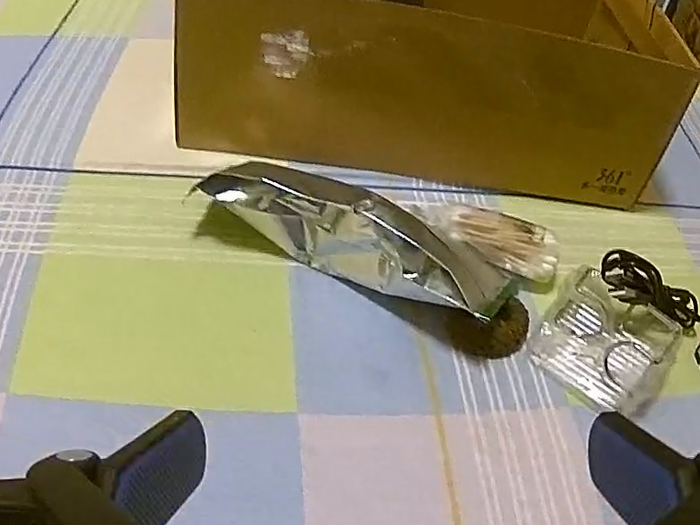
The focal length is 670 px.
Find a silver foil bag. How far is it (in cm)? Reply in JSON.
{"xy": [343, 229], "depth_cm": 35.4}
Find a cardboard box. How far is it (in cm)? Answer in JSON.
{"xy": [506, 61], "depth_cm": 38.1}
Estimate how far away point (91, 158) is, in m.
0.405
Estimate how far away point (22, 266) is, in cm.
33.5
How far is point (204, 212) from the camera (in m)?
0.394
